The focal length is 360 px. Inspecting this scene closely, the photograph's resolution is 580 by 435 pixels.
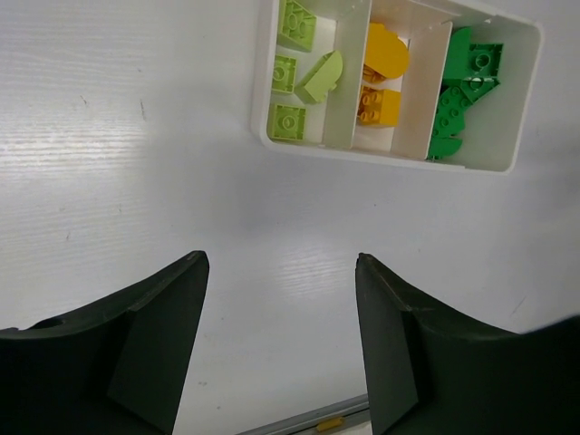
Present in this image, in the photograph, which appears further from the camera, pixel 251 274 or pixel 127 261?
pixel 251 274

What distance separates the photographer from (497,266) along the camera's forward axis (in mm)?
514

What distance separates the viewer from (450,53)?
0.341 meters

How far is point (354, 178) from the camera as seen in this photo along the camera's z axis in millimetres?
402

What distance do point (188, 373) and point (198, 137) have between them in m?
0.254

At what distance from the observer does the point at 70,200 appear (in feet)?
1.026

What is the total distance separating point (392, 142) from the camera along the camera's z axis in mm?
403

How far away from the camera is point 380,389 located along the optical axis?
102 millimetres

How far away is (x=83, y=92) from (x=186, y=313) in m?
0.263

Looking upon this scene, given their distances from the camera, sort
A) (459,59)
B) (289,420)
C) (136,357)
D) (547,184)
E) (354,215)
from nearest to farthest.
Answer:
(136,357), (459,59), (354,215), (289,420), (547,184)

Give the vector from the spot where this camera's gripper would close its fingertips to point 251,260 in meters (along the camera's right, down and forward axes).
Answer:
(-0.035, 0.026, 0.234)

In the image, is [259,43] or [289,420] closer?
[259,43]

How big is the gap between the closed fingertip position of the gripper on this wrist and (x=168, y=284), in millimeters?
53

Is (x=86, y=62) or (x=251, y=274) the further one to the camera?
(x=251, y=274)

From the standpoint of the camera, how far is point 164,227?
0.345 m

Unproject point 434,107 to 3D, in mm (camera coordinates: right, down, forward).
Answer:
(140, -110, 342)

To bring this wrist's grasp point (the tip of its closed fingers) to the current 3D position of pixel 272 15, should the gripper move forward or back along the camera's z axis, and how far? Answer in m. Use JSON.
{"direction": "forward", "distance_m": 0.101}

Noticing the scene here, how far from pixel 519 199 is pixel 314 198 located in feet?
1.032

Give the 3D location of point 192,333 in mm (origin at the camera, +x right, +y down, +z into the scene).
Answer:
(-36, 42, 132)

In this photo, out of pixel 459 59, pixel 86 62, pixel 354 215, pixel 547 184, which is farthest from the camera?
pixel 547 184

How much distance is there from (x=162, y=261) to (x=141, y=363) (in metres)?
0.277

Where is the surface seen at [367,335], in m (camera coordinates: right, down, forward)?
(0.026, 0.038, 0.119)

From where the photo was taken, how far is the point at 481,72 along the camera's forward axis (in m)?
0.350

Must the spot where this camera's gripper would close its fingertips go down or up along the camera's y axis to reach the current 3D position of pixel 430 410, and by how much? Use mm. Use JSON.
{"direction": "down", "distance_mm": 19}

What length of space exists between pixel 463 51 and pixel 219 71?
232 millimetres

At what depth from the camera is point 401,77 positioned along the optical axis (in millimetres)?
389

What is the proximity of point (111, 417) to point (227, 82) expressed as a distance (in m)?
0.309
